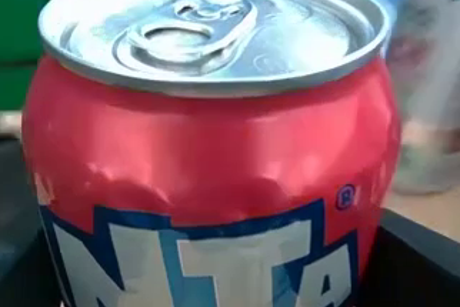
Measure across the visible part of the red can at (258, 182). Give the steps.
Actual span ~ 5.7 cm
Edges: (35, 182), (389, 182)
Span in the image = 389 - 35 = 354 px
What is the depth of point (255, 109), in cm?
6.2
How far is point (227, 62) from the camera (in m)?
0.07
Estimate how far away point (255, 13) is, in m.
0.08
